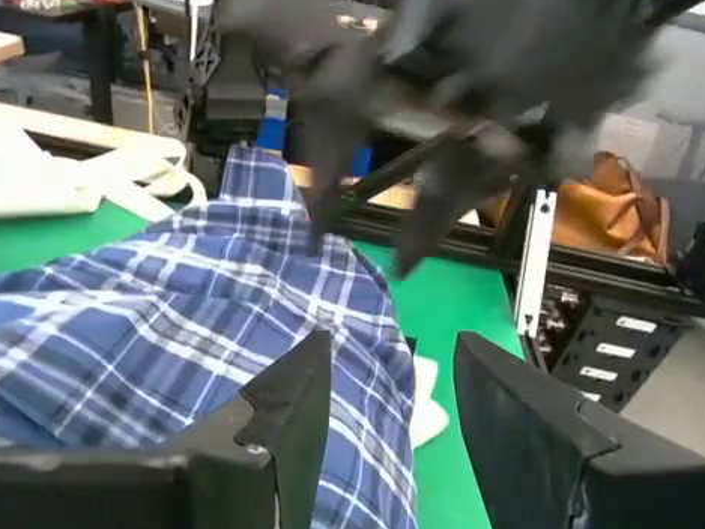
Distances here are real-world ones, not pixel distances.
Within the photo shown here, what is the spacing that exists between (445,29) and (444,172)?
6.6 centimetres

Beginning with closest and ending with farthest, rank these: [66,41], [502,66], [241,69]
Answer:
[502,66], [241,69], [66,41]

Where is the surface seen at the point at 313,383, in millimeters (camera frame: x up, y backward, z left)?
(-20, -80, 7)

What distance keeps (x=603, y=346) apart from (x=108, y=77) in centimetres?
217.6

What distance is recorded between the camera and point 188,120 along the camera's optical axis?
0.50 m

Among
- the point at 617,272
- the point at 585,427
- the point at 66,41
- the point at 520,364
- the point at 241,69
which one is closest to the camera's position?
the point at 585,427

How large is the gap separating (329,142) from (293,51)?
3.7 cm

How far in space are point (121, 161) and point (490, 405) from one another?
566mm

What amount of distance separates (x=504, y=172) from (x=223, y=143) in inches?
14.90

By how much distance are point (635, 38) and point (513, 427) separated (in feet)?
0.47

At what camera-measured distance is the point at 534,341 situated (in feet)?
1.58

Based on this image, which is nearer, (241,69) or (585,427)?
(585,427)

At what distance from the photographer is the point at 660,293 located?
0.57m

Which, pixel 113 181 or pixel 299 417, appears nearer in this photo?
pixel 299 417

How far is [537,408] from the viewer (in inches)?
2.73

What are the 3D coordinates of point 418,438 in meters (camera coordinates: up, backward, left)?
(-0.126, -0.354, -0.048)

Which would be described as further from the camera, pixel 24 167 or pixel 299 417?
pixel 24 167

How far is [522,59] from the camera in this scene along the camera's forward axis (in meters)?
0.15

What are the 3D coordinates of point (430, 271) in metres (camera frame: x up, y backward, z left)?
(-0.008, -0.549, -0.087)

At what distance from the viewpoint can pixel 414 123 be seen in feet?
0.72

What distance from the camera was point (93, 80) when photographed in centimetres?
199.7

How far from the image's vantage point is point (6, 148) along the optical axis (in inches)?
20.51

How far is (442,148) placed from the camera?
0.24 meters
